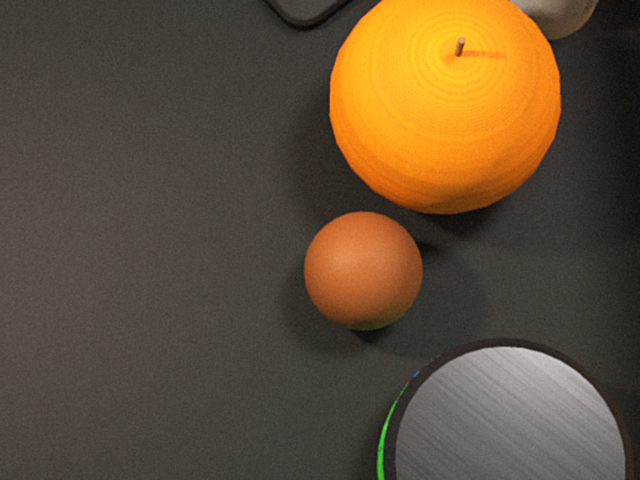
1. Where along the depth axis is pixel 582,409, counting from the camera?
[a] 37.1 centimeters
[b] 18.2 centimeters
a
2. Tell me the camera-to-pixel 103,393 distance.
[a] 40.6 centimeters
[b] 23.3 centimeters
a
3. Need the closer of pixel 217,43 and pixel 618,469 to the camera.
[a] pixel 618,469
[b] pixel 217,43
a
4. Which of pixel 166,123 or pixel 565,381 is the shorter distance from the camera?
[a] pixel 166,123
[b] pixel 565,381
b
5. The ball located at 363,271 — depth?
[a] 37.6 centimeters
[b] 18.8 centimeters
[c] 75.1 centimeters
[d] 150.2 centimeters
a
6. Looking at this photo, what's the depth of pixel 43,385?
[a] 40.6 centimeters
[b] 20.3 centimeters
a
